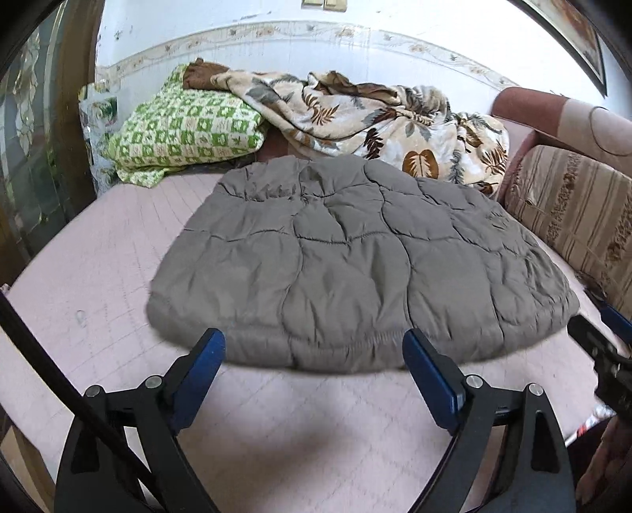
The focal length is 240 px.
Operator: Find which of the surface at (140, 321) and the green checked pillow located at (182, 130) lies farther from the camera.
Robot: the green checked pillow located at (182, 130)
Operator: Find which of the surface at (304, 436) and the leaf-print blanket located at (375, 118) lies farther from the camera.
Robot: the leaf-print blanket located at (375, 118)
Operator: Find which of the surface at (265, 70) and the surface at (253, 435) lies farther from the camera.
Robot: the surface at (265, 70)
Operator: Find which of the surface at (292, 212) and the surface at (253, 371) lies farther from the camera.
Robot: the surface at (292, 212)
Operator: From the camera, how far is the surface at (120, 319) (centimeters)?
Robot: 21.8 cm
Operator: Estimate the true distance between the surface at (140, 321) and the surface at (292, 212). I need it in centimeters.
Robot: 21.6 cm
